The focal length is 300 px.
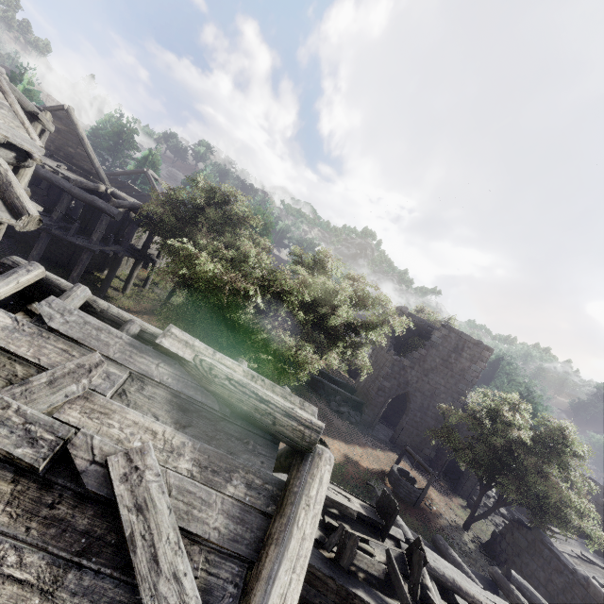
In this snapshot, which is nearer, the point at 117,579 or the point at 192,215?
the point at 117,579

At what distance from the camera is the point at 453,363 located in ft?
72.2

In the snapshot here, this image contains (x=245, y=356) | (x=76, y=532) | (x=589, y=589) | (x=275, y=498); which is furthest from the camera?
(x=589, y=589)

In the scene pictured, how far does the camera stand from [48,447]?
2592 mm

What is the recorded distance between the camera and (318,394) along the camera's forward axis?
22359 millimetres

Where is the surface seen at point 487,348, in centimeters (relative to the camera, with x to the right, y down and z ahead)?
(1347, 339, 2194)

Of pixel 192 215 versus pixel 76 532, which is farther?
pixel 192 215

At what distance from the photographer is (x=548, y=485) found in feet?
41.5

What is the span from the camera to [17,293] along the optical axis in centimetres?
446

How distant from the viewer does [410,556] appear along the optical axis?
7.20 m

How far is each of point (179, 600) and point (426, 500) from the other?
1787cm

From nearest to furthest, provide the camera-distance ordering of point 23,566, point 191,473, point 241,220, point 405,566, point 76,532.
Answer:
point 23,566 → point 76,532 → point 191,473 → point 405,566 → point 241,220

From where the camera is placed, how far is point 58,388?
298cm

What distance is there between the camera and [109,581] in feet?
7.57

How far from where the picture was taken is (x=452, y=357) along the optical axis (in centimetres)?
2200

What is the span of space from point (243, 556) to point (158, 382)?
198cm

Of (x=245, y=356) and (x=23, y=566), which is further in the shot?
(x=245, y=356)

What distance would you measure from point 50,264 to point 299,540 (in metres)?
21.5

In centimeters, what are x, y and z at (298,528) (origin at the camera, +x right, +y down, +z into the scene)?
(-3, 221, 295)

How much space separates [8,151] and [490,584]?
20274 millimetres

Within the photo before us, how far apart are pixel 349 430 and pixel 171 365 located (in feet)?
56.2

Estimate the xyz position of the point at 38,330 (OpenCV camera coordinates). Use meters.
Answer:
(-2.88, 0.31, 3.30)

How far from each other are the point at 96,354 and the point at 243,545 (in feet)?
8.27
